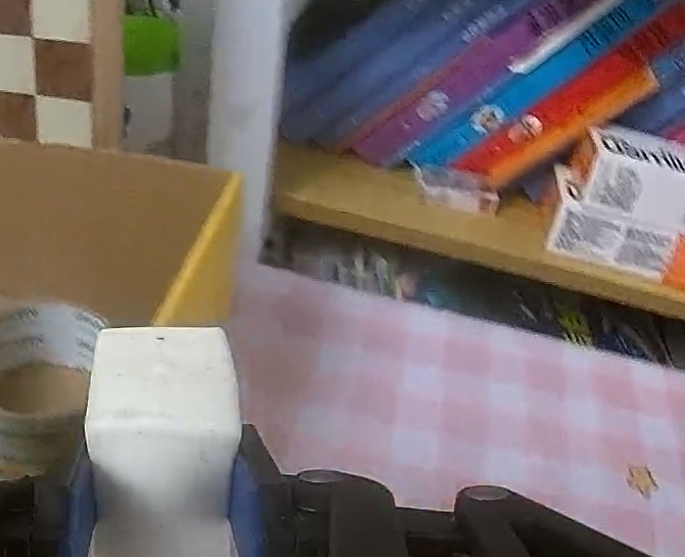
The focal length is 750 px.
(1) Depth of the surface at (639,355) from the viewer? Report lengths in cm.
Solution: 60.7
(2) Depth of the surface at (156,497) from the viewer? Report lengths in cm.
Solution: 11.5
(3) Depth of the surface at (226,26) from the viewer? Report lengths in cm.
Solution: 41.3
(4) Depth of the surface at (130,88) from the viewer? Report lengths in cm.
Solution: 50.8
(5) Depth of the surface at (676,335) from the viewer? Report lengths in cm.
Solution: 64.1
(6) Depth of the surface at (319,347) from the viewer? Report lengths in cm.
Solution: 45.0
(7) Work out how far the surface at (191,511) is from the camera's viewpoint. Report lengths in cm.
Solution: 11.7
